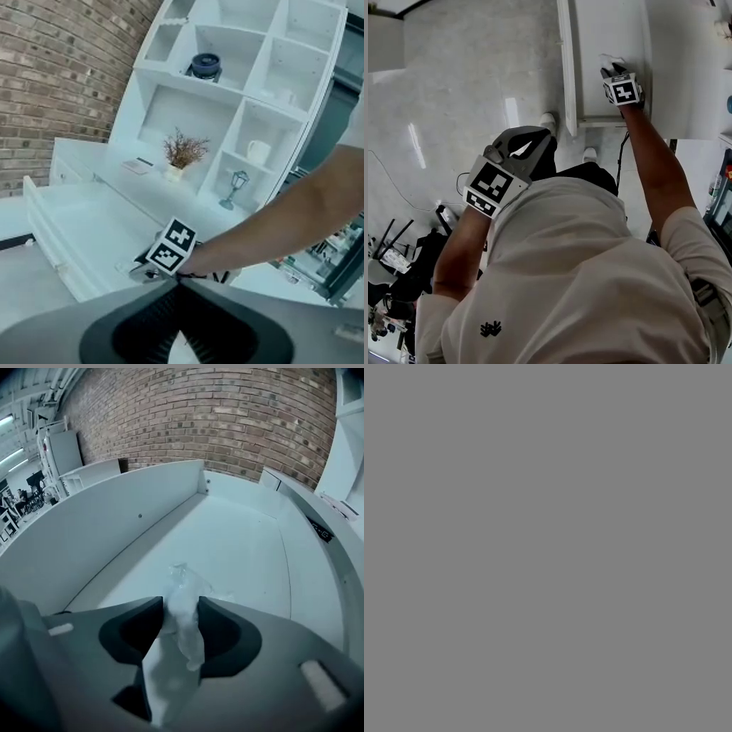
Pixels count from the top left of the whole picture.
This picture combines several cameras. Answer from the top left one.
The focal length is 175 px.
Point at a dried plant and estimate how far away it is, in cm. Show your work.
Position in the image: (183, 150)
Edge pixels: (164, 143), (202, 157)
Size in the image = sqrt((202 - 164)^2 + (157 - 143)^2) = 40 px
Actual size ≈ 19.9 cm
Depth = focal length * actual size / size in the image = 175 * 19.9 / 40 = 87.1 cm
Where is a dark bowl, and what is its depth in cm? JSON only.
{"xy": [202, 65], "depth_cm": 78.2}
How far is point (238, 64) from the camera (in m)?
0.865
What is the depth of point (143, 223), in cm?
58.6
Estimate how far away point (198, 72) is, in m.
0.802
